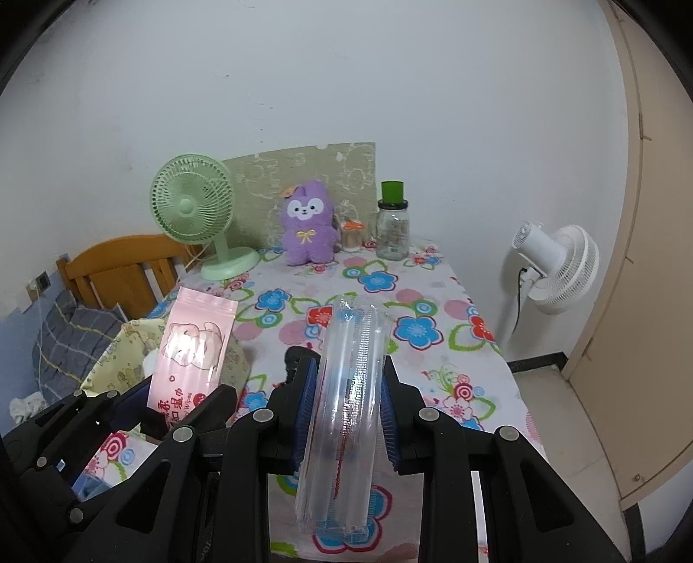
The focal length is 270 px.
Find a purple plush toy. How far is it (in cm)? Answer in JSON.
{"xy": [309, 239], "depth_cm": 62.3}
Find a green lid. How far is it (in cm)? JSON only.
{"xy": [393, 190], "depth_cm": 55.8}
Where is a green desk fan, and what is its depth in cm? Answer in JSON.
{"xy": [191, 196], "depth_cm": 46.8}
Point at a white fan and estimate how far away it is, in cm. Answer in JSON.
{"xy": [564, 259], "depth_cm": 55.7}
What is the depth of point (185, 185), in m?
0.46
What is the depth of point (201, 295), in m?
0.14
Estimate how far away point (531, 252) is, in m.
0.59
